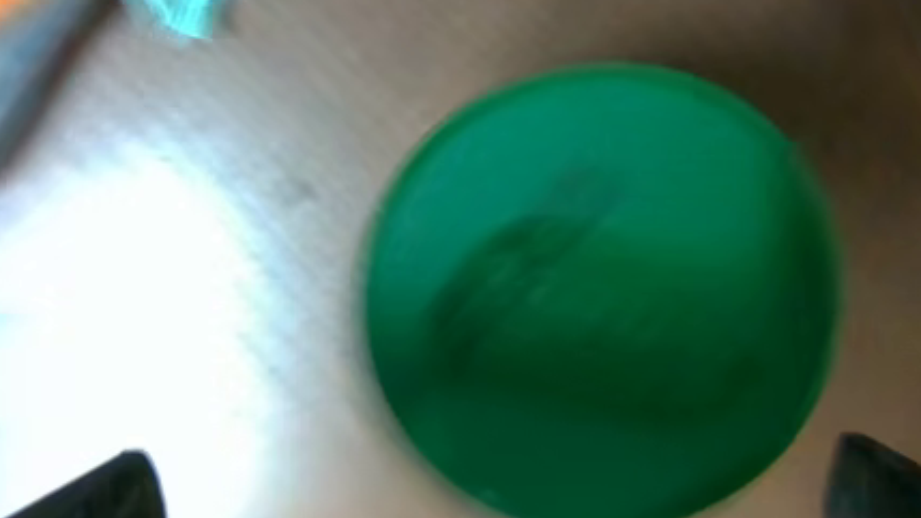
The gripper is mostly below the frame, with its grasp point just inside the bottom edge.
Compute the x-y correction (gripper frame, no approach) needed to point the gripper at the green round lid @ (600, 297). 18 millimeters to the right, then 21 millimeters up
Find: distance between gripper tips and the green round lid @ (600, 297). 34 millimeters
